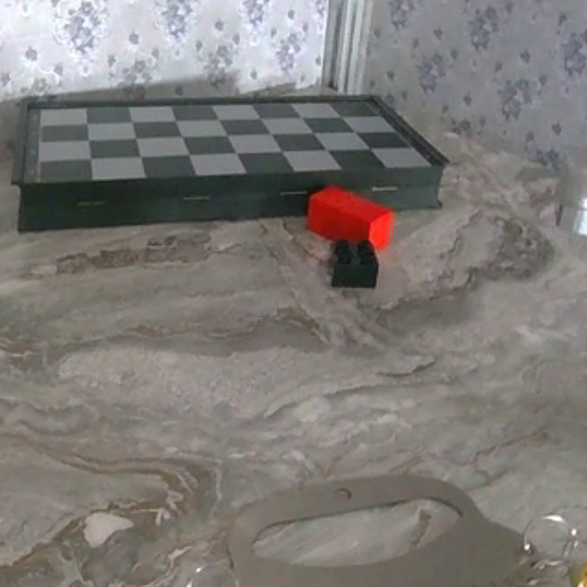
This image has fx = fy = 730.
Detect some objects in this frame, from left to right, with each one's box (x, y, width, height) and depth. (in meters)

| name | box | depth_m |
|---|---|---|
| black chessboard box | [13, 96, 434, 137] | 0.567 |
| red block | [308, 186, 85, 65] | 0.560 |
| black toy brick | [330, 240, 48, 48] | 0.507 |

